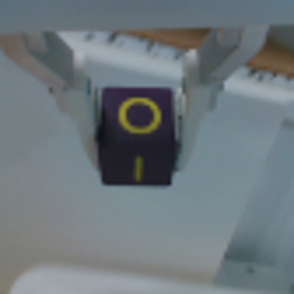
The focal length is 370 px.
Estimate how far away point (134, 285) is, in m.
0.327
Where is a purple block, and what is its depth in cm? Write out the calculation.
Position in the image: (141, 145)
Opposite edges: (99, 136), (173, 136)
Apparent size = 173 − 99 = 74 px
Actual size ≈ 3.2 cm
Distance = focal length × actual size / apparent size = 370 × 3.2 / 74 = 16.0 cm
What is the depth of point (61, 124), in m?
0.266
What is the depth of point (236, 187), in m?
0.297
